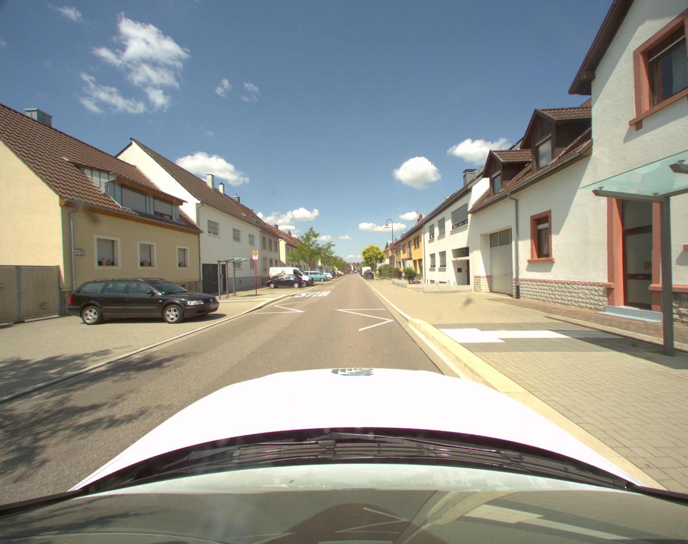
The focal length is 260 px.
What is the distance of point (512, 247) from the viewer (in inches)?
471

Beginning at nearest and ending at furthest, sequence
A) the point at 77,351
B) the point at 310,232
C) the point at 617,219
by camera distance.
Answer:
the point at 77,351 < the point at 617,219 < the point at 310,232

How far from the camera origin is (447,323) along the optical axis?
261 inches

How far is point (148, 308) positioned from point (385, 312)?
7.97 metres

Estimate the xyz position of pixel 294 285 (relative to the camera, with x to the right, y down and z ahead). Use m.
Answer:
(-5.75, 1.56, 27.36)

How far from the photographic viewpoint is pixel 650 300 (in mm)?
6338

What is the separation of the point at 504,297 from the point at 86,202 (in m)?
19.5

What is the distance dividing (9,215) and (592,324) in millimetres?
20795

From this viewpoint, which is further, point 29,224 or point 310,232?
point 310,232

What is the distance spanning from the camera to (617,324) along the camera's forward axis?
6.09m

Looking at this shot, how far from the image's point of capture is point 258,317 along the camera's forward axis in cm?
919

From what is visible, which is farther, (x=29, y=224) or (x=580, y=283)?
(x=29, y=224)

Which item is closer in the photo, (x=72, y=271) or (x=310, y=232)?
(x=72, y=271)

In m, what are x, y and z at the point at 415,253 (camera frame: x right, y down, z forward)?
(8.80, -2.26, 33.93)

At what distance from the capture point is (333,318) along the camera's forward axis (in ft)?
27.9

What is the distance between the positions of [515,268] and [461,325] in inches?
299

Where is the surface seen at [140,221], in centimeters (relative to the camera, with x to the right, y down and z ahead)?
(-1165, -268, 1436)

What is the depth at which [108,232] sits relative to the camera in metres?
12.7

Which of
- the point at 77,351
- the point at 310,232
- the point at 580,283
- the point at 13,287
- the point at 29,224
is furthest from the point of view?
the point at 310,232

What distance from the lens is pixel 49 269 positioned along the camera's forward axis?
1030cm

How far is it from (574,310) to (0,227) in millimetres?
21844

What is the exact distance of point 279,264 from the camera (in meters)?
41.8

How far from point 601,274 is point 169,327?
13178 mm
